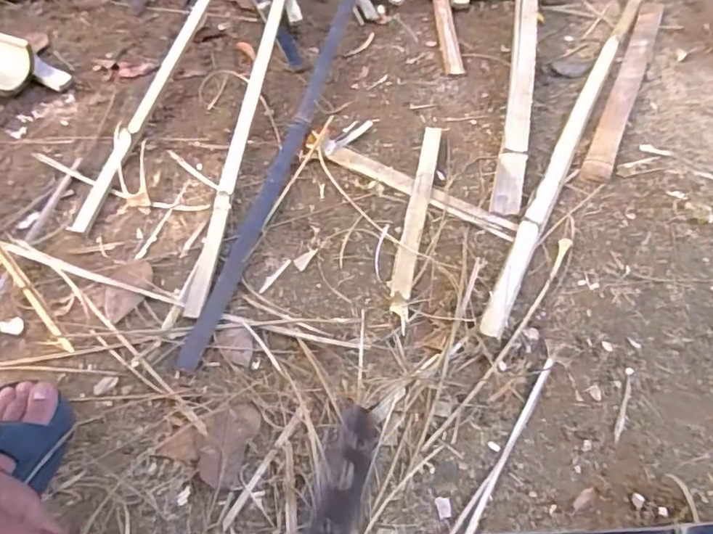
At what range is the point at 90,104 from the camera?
885 millimetres

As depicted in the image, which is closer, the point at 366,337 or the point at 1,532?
the point at 1,532

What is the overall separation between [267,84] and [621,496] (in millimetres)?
792

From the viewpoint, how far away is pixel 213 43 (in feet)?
3.24

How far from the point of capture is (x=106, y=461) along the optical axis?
0.57 metres

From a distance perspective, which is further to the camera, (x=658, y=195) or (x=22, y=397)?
(x=658, y=195)

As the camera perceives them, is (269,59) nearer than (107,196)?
No

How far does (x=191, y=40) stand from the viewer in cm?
98.4

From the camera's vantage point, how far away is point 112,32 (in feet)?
3.28

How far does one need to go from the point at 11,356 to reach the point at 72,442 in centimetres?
13.6

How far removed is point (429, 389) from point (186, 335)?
293mm

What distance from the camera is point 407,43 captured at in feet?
3.32

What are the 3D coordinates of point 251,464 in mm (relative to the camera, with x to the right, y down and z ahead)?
(-112, 212, 584)

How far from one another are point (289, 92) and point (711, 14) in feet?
2.83

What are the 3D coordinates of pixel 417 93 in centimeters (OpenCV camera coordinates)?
(10.4, -29.8, 93.6)

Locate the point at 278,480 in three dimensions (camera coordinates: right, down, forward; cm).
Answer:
(-8.2, 22.5, 57.4)

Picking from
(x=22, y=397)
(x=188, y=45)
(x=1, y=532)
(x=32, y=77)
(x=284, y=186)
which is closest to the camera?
(x=1, y=532)

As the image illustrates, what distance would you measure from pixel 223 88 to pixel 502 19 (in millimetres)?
558

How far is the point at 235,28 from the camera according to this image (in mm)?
1012

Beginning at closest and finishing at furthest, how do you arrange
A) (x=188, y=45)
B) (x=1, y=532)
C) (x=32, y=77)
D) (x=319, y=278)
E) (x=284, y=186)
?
(x=1, y=532) → (x=319, y=278) → (x=284, y=186) → (x=32, y=77) → (x=188, y=45)

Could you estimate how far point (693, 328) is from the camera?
69.9cm

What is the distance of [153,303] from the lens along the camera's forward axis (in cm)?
67.9

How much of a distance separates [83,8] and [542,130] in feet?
2.86
